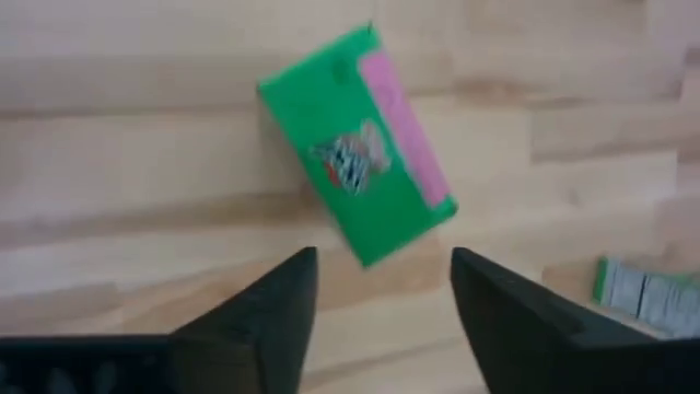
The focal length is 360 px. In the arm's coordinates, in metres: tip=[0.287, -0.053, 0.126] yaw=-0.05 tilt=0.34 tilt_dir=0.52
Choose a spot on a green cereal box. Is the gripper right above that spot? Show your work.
Green cereal box: pixel (357, 142)
Where the gripper would land: (372, 250)
Offset right in the image ≈ -0.006 m
Offset up in the image ≈ 0.037 m
Image right, in the arm's axes = (cos(yaw), sin(yaw)) = (cos(-0.05), sin(-0.05)) = (0.999, -0.050)
Image up, in the arm's axes = (-sin(yaw), cos(yaw)) = (0.050, 0.999)
Move = offset right · image right + offset up · image up = -0.006 · (0.999, -0.050) + 0.037 · (0.050, 0.999) = (-0.004, 0.037) m
Target = tip + move = (0.287, -0.053) + (-0.004, 0.037) = (0.283, -0.016) m
Distance to move = √((-0.004)² + 0.037²) = 0.037 m
Lined up (within 0.02 m)? 0.037 ≥ 0.02, so no
